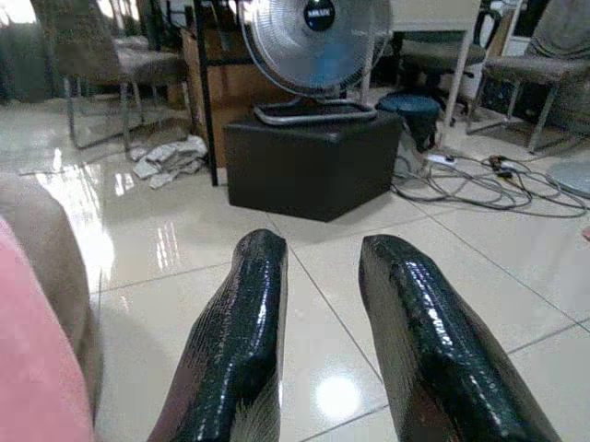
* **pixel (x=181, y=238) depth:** 1.12m.
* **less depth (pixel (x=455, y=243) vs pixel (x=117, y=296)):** Pixel (x=117, y=296).
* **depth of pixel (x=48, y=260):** 0.53m.
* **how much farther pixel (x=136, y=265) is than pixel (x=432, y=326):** 0.94m.
